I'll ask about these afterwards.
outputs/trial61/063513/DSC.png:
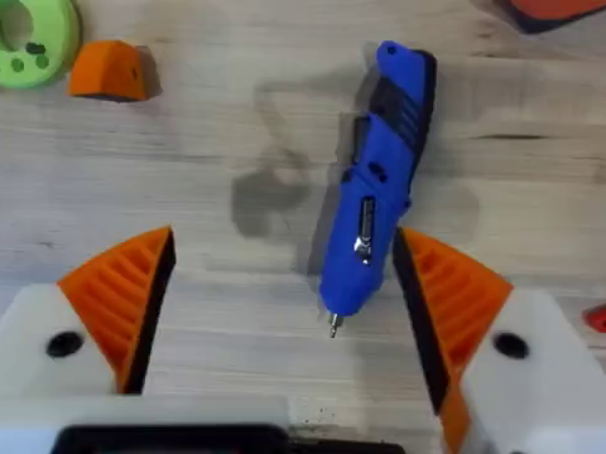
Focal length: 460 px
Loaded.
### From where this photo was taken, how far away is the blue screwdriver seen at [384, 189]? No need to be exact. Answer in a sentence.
The depth of the blue screwdriver seen at [384, 189] is 333 mm.

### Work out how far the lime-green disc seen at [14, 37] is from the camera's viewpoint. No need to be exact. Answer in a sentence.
The depth of the lime-green disc seen at [14, 37] is 342 mm.

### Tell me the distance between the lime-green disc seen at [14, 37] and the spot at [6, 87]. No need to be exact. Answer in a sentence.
A string stretched from the lime-green disc seen at [14, 37] to the spot at [6, 87] would measure 39 mm.

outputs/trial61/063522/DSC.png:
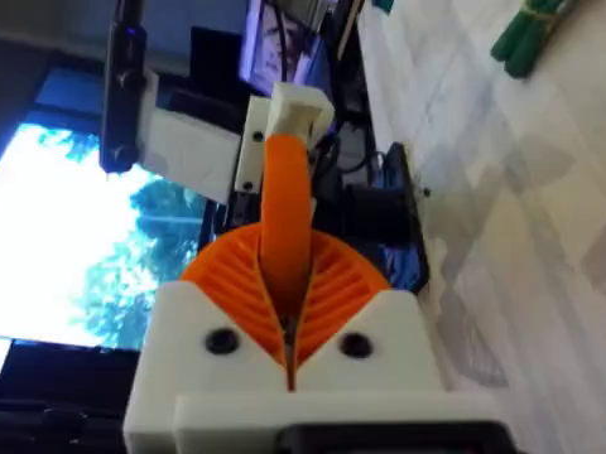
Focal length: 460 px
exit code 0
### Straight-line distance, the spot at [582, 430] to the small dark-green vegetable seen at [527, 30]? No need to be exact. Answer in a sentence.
The actual distance between the spot at [582, 430] and the small dark-green vegetable seen at [527, 30] is close to 253 mm.

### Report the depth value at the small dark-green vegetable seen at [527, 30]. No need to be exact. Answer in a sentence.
Looking through the camera, the small dark-green vegetable seen at [527, 30] is about 322 mm away.

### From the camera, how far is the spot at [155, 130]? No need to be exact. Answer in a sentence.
The range from the camera to the spot at [155, 130] is 376 mm.

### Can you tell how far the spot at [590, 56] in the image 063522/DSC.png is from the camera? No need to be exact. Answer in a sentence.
The camera sees the spot at [590, 56] in the image 063522/DSC.png at a depth of 287 mm.

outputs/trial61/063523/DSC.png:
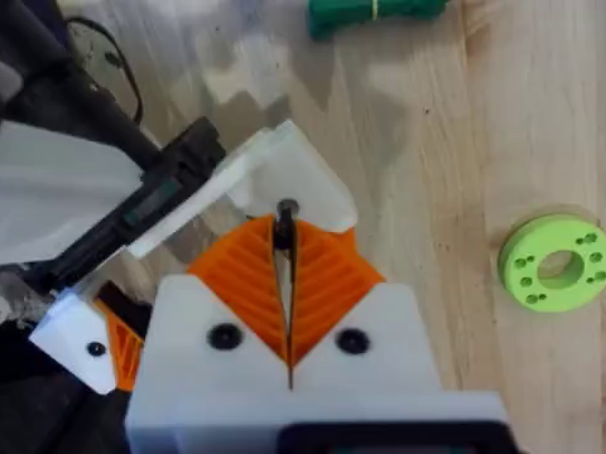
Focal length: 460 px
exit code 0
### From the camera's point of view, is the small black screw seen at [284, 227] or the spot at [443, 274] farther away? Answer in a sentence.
Between the spot at [443, 274] and the small black screw seen at [284, 227], the one lying at greater depth is the spot at [443, 274].

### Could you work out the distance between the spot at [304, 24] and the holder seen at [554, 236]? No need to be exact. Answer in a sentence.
The holder seen at [554, 236] lies at a distance from the spot at [304, 24] of about 263 mm.

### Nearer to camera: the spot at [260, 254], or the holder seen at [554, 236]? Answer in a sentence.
Weighing the spot at [260, 254] against the holder seen at [554, 236] for camera distance, the nearer is the spot at [260, 254].

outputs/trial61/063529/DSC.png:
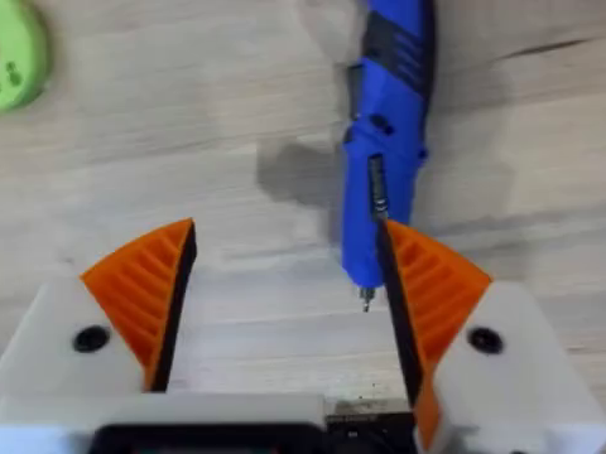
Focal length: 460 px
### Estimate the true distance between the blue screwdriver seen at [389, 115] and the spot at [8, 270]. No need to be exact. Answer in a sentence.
From the blue screwdriver seen at [389, 115] to the spot at [8, 270] it is 343 mm.

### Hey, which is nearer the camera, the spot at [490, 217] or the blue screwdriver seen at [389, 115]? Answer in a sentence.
Looking at the spot at [490, 217] and the blue screwdriver seen at [389, 115], the camera sits closer to the blue screwdriver seen at [389, 115].

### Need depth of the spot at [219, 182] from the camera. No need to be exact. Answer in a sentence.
From the lens, the spot at [219, 182] is about 350 mm away.

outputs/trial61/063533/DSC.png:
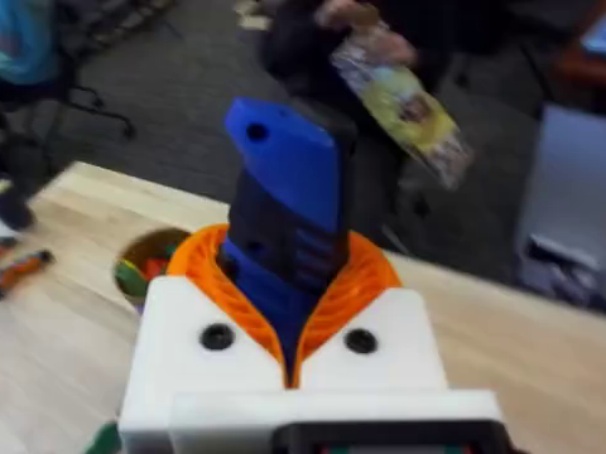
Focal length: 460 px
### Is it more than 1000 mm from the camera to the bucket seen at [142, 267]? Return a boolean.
false

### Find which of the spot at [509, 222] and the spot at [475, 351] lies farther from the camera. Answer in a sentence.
Between the spot at [509, 222] and the spot at [475, 351], the one lying at greater depth is the spot at [509, 222].

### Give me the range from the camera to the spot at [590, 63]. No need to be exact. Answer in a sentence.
The photo places the spot at [590, 63] at a depth of 1263 mm.

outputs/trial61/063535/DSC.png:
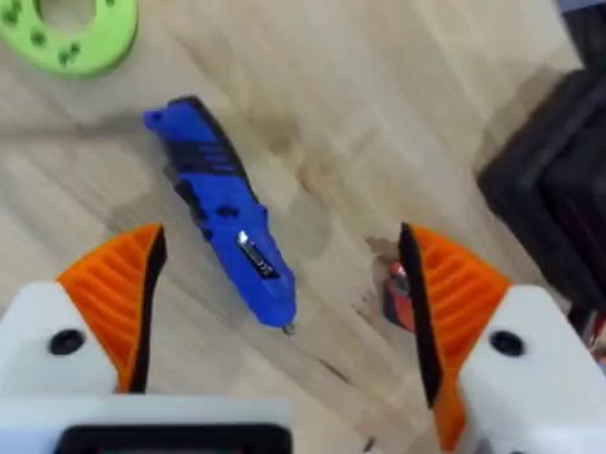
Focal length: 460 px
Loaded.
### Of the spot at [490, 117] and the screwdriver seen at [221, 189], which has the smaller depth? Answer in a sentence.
When the spot at [490, 117] and the screwdriver seen at [221, 189] are compared by distance to the camera, the closer is the screwdriver seen at [221, 189].

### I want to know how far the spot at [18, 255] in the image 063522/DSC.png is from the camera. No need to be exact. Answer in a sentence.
The spot at [18, 255] in the image 063522/DSC.png appears at a camera distance of 2493 mm.

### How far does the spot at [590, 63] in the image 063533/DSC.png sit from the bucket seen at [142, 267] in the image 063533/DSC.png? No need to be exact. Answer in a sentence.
The distance of the bucket seen at [142, 267] in the image 063533/DSC.png from the spot at [590, 63] in the image 063533/DSC.png is about 1260 mm.

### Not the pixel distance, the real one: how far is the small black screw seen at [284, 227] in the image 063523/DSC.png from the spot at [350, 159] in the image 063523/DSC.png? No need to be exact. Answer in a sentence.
The distance of the small black screw seen at [284, 227] in the image 063523/DSC.png from the spot at [350, 159] in the image 063523/DSC.png is about 209 mm.

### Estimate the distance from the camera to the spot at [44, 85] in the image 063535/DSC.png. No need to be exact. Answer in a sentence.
The camera depth at the spot at [44, 85] in the image 063535/DSC.png is 313 mm.

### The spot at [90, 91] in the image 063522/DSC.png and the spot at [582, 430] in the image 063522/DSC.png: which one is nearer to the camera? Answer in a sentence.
Of the spot at [90, 91] in the image 063522/DSC.png and the spot at [582, 430] in the image 063522/DSC.png, the one in front from the camera's view is the spot at [582, 430] in the image 063522/DSC.png.

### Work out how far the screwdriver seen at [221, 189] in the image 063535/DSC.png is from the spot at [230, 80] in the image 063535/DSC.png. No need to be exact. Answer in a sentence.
In the real scene, the screwdriver seen at [221, 189] in the image 063535/DSC.png and the spot at [230, 80] in the image 063535/DSC.png are separated by 91 mm, point to point.

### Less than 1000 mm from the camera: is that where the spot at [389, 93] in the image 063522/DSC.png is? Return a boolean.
true

